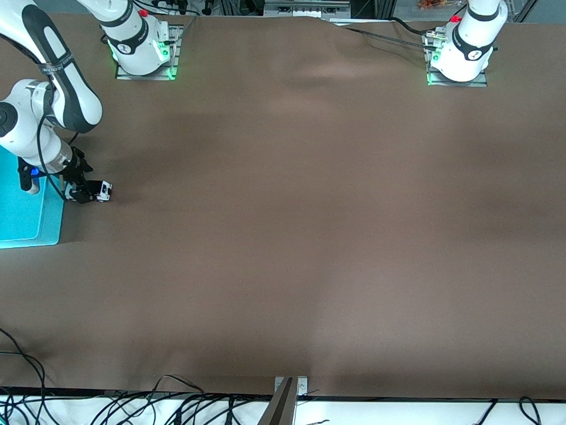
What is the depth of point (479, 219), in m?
1.097
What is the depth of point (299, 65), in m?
1.251
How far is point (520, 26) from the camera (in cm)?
131.3
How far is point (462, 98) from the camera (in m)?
1.224
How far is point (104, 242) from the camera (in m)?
1.076
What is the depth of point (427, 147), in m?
1.168
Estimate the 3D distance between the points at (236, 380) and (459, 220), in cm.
74.3
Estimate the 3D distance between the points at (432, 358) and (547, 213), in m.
0.538
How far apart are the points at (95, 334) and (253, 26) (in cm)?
106.0
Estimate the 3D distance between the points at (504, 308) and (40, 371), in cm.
120.3
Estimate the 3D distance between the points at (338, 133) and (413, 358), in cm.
66.8
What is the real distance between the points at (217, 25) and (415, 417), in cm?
132.6
